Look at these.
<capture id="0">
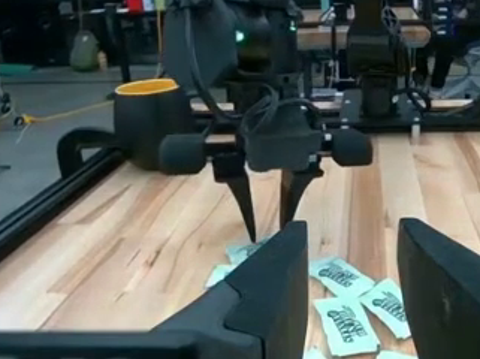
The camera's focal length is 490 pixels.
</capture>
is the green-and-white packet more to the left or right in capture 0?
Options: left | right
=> right
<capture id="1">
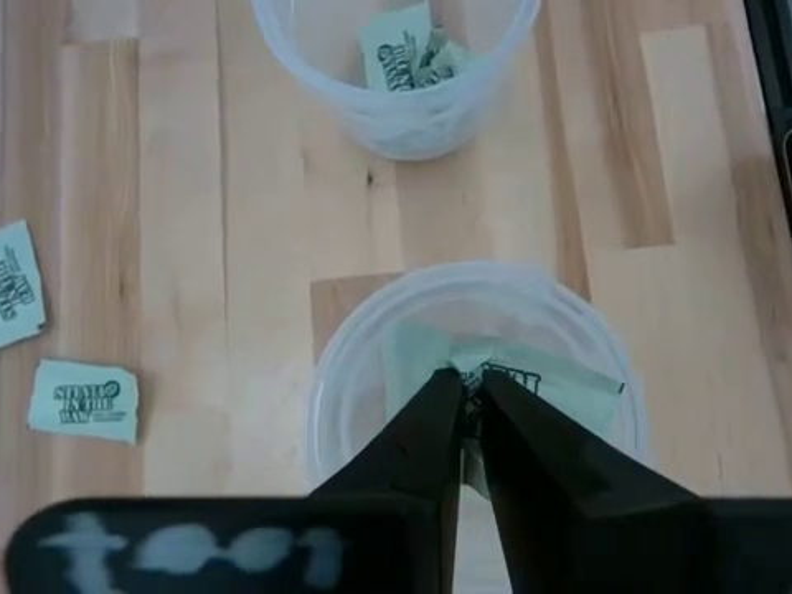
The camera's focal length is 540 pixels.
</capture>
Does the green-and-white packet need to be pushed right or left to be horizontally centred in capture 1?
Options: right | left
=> right
